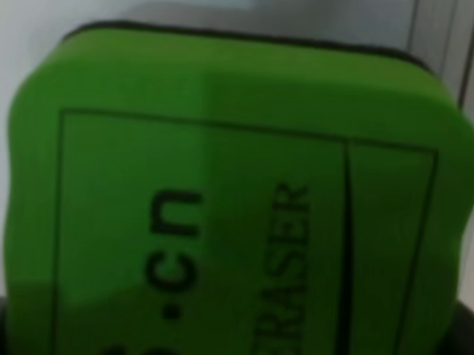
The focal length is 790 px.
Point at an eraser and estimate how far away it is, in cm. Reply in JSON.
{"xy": [241, 250], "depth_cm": 9.6}
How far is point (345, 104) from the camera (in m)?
0.092
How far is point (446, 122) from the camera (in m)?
0.092
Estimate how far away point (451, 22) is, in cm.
13.8
